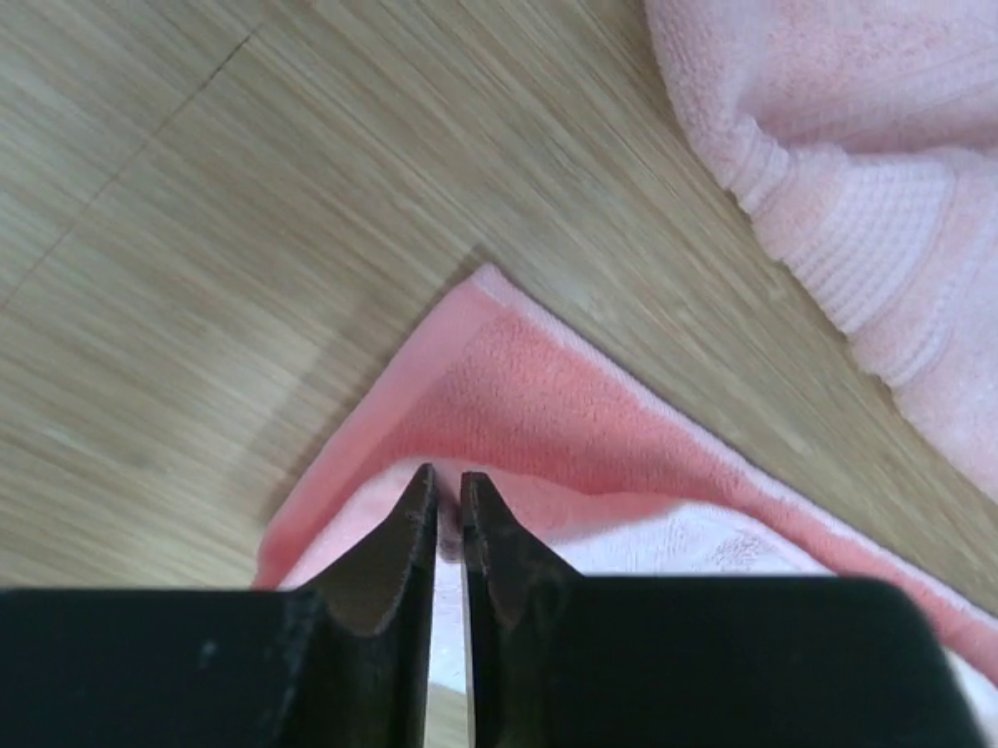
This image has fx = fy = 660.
What's the fingertip-to-target distance if the target is the small towel at x=844, y=115? In centimeters, please. Just the number.
Answer:
13.4
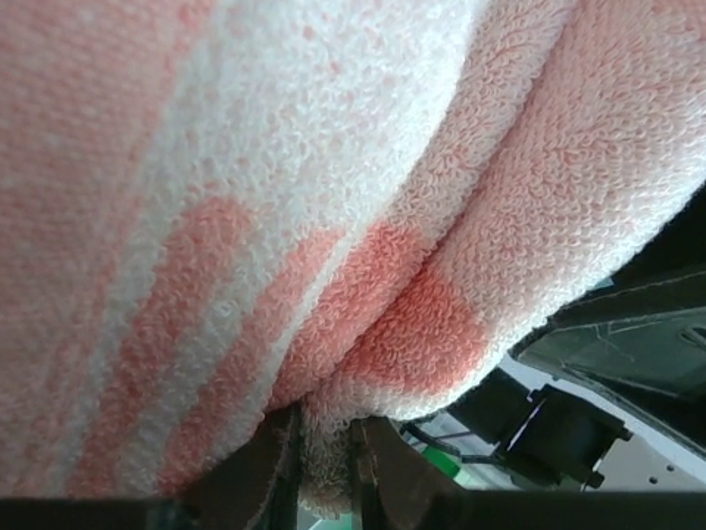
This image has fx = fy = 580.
What's the fingertip-to-target distance if the target is the towel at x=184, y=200? In centimeters, please. Just the number.
Answer:
8.3
